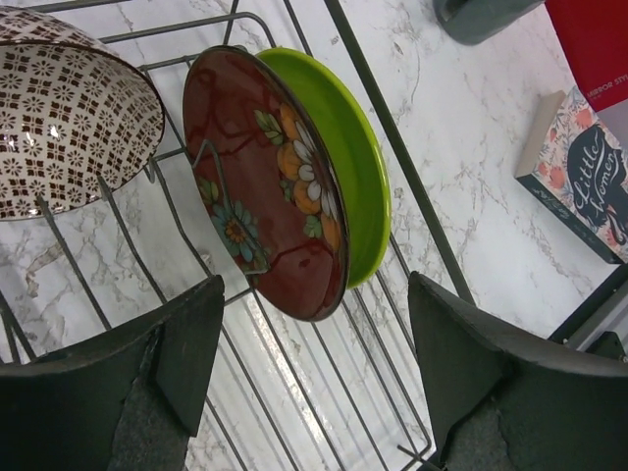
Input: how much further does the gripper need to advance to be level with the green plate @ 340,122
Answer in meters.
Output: 0.08
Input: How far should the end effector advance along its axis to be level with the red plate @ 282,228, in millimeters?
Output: 67
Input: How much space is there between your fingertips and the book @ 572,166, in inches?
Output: 17
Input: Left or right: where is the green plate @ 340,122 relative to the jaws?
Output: right
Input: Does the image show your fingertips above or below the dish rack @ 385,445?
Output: above
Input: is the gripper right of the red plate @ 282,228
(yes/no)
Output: yes
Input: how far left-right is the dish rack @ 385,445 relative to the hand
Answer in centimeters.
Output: right 6
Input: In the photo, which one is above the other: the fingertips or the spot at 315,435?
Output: the fingertips
